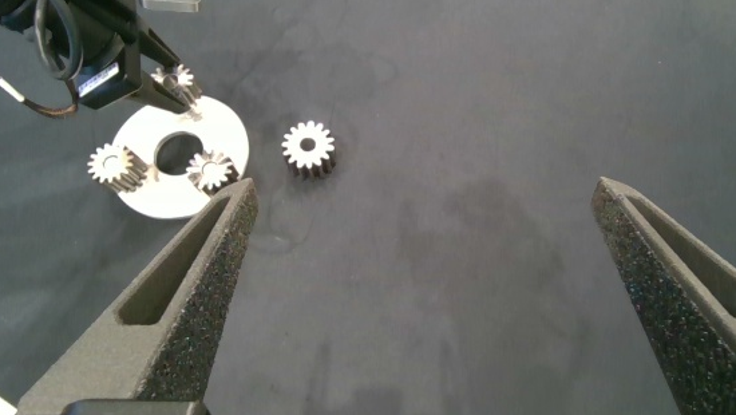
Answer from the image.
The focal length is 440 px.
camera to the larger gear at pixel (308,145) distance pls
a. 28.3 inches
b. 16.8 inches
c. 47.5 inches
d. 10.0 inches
b.
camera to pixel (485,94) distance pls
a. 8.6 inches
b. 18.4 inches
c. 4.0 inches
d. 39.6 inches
b.
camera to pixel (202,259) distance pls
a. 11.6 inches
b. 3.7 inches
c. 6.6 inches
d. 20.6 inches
b.
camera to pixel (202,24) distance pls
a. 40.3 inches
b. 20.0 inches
b.
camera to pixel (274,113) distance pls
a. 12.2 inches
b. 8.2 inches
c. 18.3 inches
c.
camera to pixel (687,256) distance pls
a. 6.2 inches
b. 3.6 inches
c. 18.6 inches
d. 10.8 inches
b.
